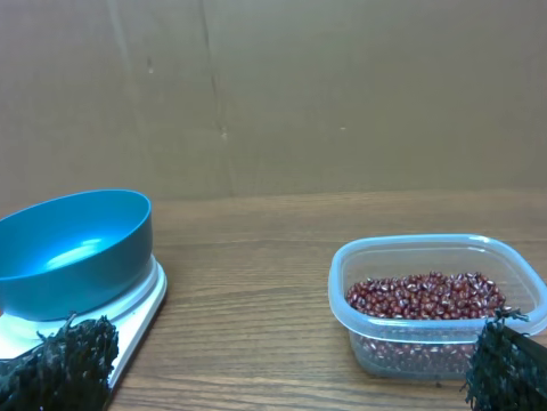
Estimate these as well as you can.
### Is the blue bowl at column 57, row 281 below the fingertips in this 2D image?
no

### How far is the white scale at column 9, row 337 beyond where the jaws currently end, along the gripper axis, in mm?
182 mm

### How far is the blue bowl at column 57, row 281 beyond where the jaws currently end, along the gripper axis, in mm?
170 mm

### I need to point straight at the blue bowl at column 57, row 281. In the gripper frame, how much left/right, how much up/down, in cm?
19.5 cm left / 10.8 cm down

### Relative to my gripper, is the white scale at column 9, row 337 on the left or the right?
left

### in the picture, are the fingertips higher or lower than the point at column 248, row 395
higher

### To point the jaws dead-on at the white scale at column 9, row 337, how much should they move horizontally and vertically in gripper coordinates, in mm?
267 mm left / 180 mm down

